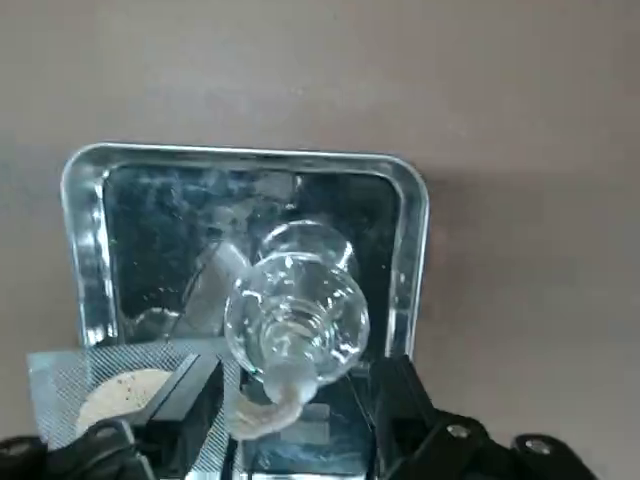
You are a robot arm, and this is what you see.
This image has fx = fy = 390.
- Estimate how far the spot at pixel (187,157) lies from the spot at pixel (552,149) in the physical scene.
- 21 centimeters
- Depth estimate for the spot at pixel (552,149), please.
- 22 centimeters
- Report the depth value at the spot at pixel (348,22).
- 21 centimeters
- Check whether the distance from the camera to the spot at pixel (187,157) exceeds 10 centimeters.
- yes
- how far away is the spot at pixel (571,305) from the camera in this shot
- 25 centimeters
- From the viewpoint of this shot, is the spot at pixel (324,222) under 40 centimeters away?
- yes
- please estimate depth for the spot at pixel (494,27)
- 21 centimeters
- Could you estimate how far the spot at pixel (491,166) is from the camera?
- 22 centimeters
